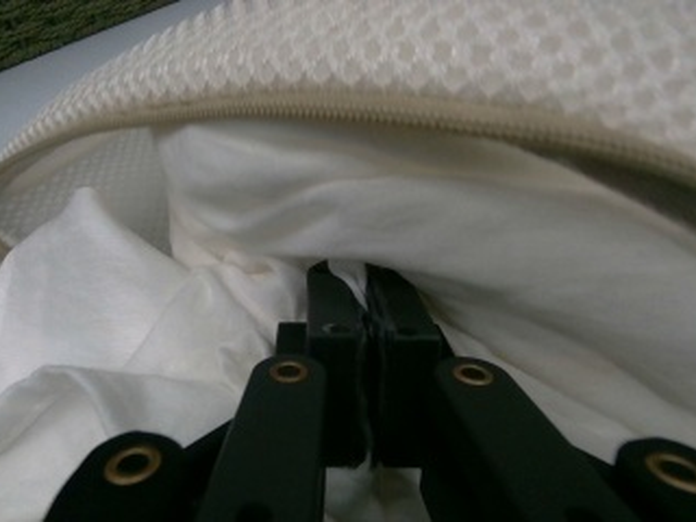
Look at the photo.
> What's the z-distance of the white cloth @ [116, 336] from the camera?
About 0.114 m
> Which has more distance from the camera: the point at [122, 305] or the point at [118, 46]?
The point at [118, 46]
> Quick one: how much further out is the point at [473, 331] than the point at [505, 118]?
About 0.026 m
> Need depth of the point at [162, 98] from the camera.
About 0.082 m
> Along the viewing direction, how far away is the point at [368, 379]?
About 0.082 m
